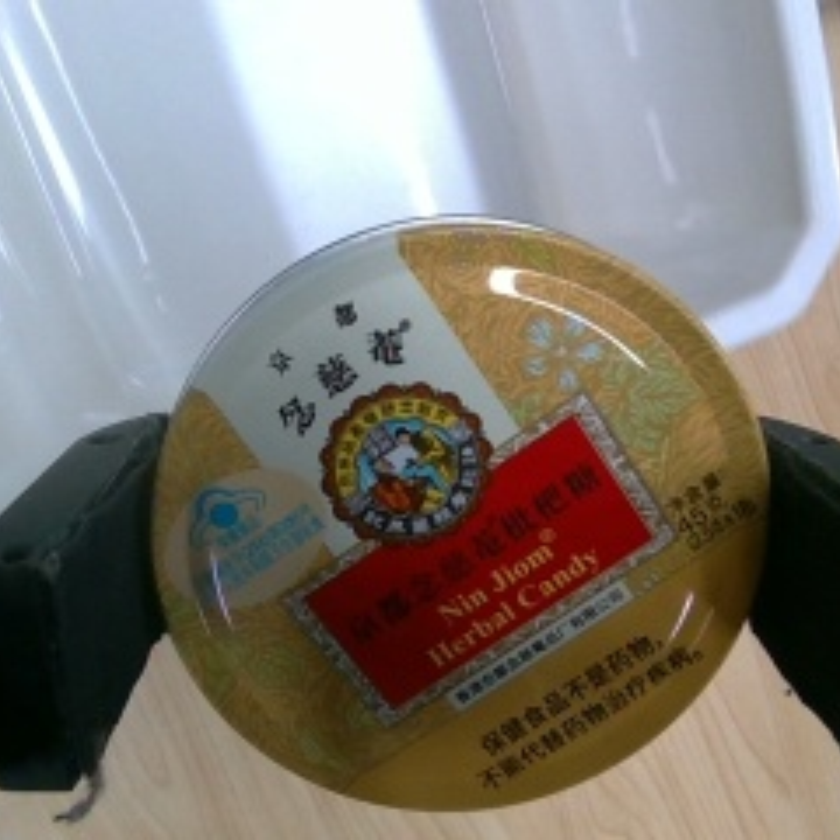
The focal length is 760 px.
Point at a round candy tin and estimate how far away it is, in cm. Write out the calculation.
Pixel: (460, 509)
Opposite edges: (159, 514), (761, 514)
Size in the image = 761 - 159 = 602 px
Actual size ≈ 6.4 cm
Distance = focal length × actual size / size in the image = 760 × 6.4 / 602 = 8.1 cm
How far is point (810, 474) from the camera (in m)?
0.08
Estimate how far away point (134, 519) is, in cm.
8.0
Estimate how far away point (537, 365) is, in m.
0.08
